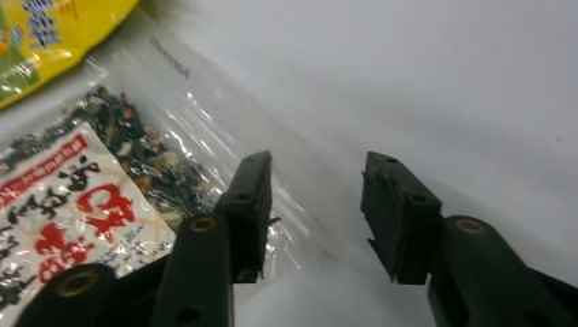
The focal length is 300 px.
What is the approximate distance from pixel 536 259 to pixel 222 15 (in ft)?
0.742

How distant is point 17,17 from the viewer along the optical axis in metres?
0.209

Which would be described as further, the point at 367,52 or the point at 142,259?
the point at 367,52

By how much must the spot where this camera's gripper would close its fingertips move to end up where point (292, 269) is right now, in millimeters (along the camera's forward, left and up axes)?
(32, 7, -45)

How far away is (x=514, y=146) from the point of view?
0.483ft

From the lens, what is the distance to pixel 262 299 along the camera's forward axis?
142 millimetres

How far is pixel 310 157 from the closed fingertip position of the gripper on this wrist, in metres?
0.050

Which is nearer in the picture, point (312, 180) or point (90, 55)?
point (312, 180)

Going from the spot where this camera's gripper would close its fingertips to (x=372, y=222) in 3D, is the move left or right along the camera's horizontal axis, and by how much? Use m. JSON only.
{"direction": "right", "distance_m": 0.018}

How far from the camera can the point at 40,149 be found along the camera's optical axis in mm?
165

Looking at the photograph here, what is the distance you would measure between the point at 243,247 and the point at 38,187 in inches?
5.51

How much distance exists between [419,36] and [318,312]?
0.164 m

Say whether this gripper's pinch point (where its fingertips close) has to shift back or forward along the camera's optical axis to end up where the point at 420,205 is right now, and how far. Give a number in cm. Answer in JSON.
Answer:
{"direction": "back", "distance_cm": 4.2}

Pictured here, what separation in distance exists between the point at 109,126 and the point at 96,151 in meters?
0.018

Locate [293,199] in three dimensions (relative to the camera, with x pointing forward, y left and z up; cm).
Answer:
(15.5, -0.3, -1.9)

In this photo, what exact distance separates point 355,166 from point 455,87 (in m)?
0.072

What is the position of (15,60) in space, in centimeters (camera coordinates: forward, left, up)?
(19.8, 18.3, 6.9)

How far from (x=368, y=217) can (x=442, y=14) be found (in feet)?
0.496

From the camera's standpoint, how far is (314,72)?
0.179 m

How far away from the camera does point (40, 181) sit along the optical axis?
0.502 feet

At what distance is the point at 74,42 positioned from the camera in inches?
7.85

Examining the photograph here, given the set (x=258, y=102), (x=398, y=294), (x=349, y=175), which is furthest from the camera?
(x=258, y=102)

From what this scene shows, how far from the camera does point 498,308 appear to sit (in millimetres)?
48

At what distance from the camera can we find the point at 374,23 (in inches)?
7.24

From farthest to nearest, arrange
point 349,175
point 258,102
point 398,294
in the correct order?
point 258,102, point 349,175, point 398,294

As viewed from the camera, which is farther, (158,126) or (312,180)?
(158,126)

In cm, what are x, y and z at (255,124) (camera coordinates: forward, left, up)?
(17.3, 1.9, 2.2)
